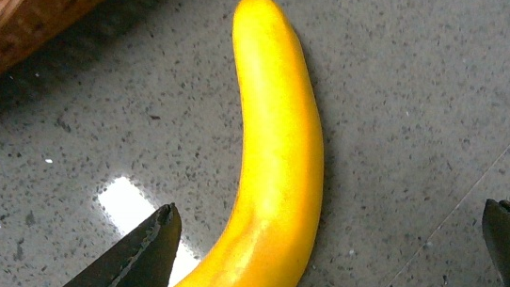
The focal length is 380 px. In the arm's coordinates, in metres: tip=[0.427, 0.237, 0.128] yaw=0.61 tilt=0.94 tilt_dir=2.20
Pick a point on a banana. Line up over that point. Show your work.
Banana: pixel (276, 181)
Going straight down, the gripper lands at: (312, 242)
Offset right in the picture ≈ -0.016 m
Offset up in the picture ≈ 0.024 m
Picture right, in the arm's axes = (cos(yaw), sin(yaw)) = (cos(0.61), sin(0.61)) = (0.820, 0.573)
Picture up, in the arm's axes = (-sin(yaw), cos(yaw)) = (-0.573, 0.820)
Move = offset right · picture right + offset up · picture up = -0.016 · (0.820, 0.573) + 0.024 · (-0.573, 0.820) = (-0.027, 0.011) m
New position = tip + move = (0.427, 0.237) + (-0.027, 0.011) = (0.400, 0.248) m
Length of the move = √((-0.027)² + 0.011²) = 0.029 m
Lined up to begin with (within 0.02 m)? 0.029 ≥ 0.02, so no
